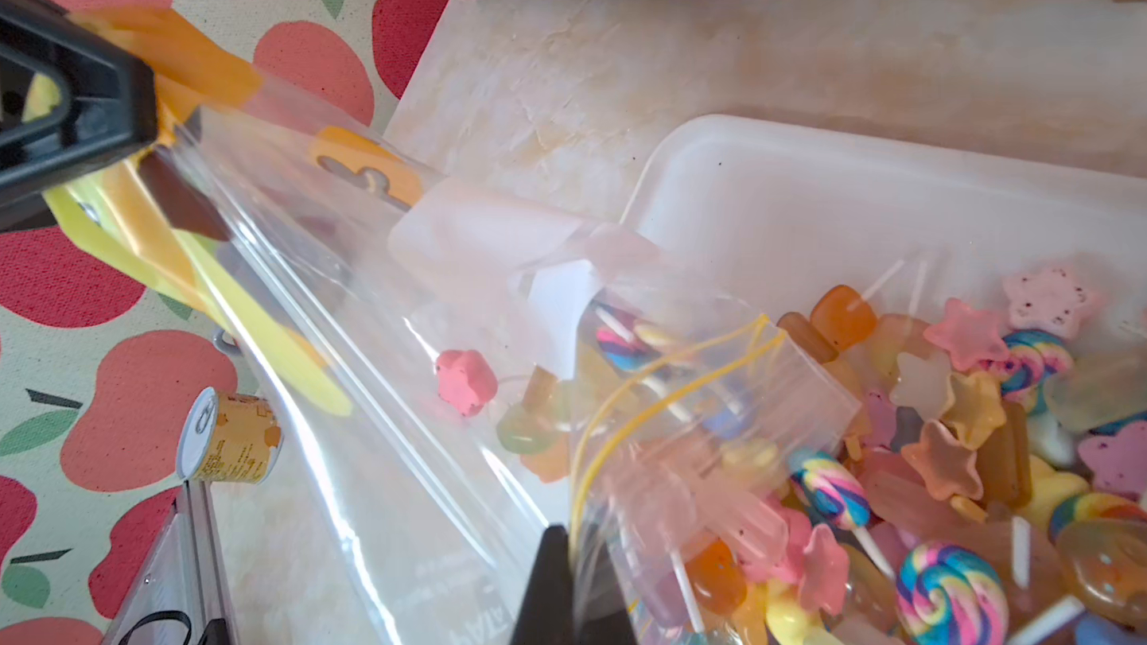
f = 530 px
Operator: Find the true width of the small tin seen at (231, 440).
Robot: approx. 8.9cm
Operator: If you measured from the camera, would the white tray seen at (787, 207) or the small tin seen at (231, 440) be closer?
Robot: the white tray
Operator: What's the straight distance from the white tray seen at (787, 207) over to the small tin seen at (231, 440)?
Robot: approx. 48.6cm
